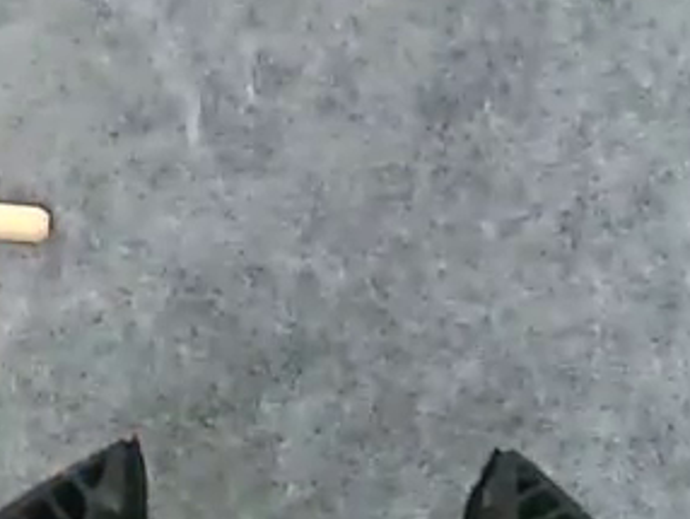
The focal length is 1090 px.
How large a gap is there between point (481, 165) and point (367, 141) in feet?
0.06

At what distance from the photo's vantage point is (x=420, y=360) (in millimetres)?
174

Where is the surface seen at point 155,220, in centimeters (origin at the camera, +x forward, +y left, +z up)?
(17.0, 3.0, 0.6)

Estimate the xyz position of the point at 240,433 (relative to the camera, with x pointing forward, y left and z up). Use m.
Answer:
(0.165, 0.016, -0.026)

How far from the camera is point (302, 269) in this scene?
0.568 feet

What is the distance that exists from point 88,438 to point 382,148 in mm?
66

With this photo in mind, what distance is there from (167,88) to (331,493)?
69 mm

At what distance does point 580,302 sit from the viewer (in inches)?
7.18

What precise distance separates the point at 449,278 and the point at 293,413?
0.110 ft

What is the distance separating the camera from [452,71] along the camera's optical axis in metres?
0.19

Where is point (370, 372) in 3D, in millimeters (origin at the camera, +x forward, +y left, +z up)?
(172, -4, -18)

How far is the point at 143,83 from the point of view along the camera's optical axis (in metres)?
0.17

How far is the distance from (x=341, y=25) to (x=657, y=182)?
5.8 cm

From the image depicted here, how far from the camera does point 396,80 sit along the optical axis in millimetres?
184

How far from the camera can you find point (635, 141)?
0.19m

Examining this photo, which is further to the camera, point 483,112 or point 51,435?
point 483,112

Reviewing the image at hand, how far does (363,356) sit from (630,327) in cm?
4.4

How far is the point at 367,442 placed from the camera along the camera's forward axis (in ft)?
0.56

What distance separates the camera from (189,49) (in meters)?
0.18
